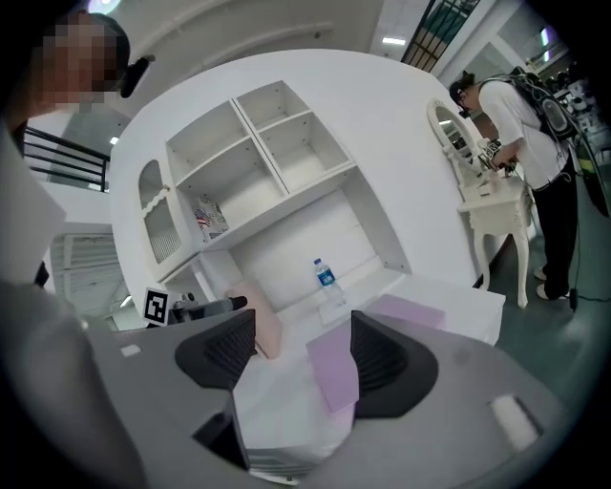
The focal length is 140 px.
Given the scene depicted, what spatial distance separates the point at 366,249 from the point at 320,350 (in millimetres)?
570

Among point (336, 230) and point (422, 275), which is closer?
point (422, 275)

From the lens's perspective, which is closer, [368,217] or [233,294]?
[233,294]

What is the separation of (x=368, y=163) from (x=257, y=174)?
0.628 metres

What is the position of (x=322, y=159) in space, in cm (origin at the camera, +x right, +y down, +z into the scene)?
(9.5, -43.9, 71.3)

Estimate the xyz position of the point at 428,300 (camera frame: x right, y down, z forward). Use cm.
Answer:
(37.8, 18.0, 34.3)

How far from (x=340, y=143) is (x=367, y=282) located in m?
0.634

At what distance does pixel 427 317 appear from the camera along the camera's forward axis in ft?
0.849

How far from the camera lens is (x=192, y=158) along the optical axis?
67.9cm

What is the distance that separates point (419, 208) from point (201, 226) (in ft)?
3.754

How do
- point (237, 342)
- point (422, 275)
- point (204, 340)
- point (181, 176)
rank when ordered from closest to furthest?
point (204, 340) < point (237, 342) < point (422, 275) < point (181, 176)

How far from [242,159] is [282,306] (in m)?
0.784

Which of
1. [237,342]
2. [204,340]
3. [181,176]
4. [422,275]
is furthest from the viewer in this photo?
[181,176]

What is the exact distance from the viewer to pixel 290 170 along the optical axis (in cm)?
74.4

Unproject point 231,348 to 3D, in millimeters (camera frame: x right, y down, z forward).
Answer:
(-39, 57, 61)

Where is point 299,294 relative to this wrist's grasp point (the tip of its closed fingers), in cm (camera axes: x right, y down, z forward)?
(-2.2, 24.0, 65.8)

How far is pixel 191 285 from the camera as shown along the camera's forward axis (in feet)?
2.073

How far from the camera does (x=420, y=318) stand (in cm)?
27.0

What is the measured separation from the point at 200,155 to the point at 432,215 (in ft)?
4.859

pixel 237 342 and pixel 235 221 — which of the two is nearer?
pixel 237 342

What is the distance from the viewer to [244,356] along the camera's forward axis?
0.074m

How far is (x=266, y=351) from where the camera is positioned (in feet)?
1.551

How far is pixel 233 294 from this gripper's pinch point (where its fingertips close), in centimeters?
46.6

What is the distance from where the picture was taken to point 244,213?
0.732 m

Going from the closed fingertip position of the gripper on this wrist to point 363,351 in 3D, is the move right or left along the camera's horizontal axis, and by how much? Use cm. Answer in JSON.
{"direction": "right", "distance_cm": 4.0}

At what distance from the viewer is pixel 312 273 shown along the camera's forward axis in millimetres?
764

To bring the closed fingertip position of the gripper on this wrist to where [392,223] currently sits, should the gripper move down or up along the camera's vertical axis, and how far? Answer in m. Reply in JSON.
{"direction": "up", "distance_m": 0.124}
